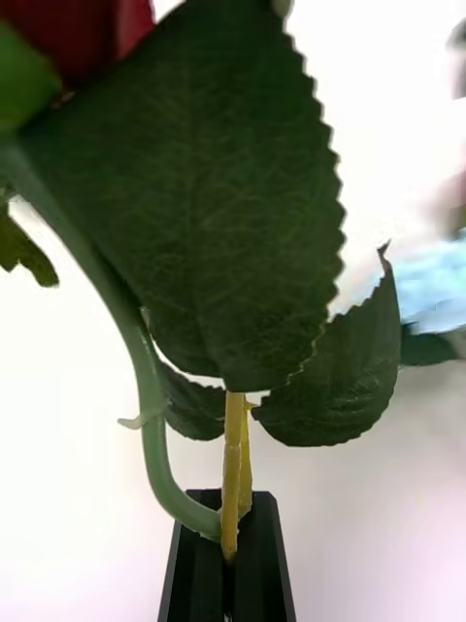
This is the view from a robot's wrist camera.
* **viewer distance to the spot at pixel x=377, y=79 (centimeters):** 38.0
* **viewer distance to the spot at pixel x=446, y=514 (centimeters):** 32.9
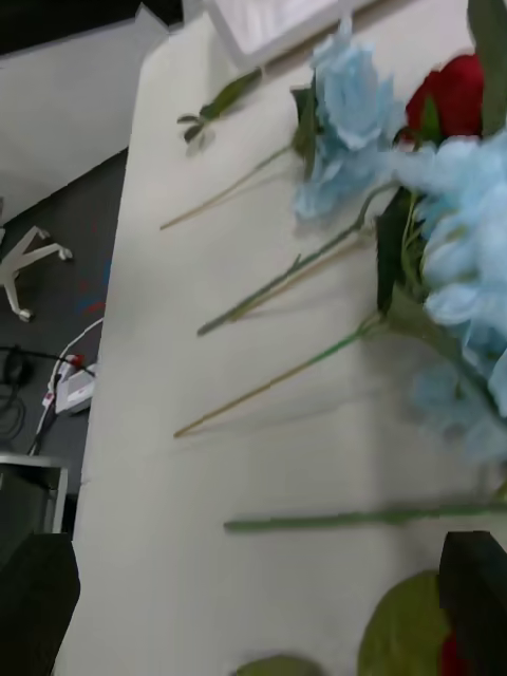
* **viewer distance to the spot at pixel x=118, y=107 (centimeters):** 229.2
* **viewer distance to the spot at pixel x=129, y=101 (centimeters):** 227.5
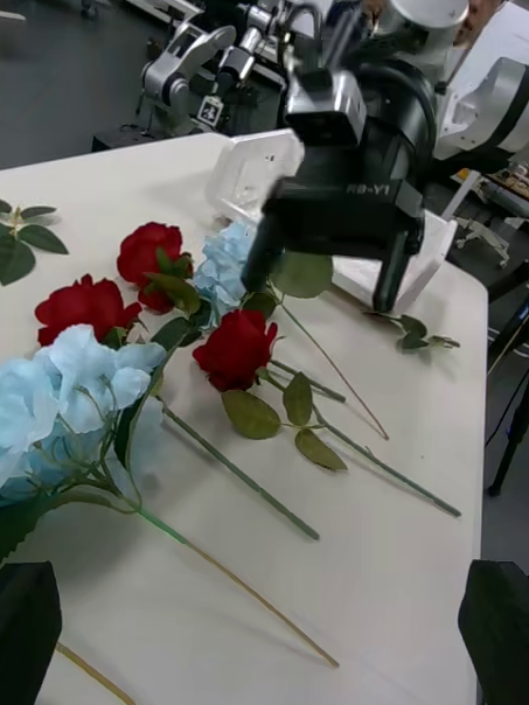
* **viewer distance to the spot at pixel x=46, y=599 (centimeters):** 9.8
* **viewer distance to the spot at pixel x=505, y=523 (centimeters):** 165.8
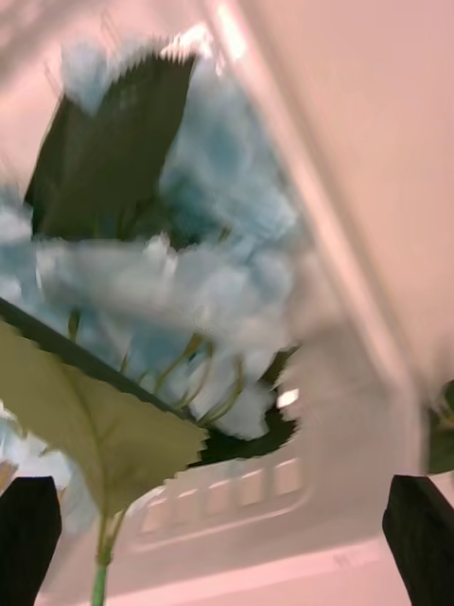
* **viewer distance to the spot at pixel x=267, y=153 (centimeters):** 21.4
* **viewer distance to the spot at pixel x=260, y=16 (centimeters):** 21.8
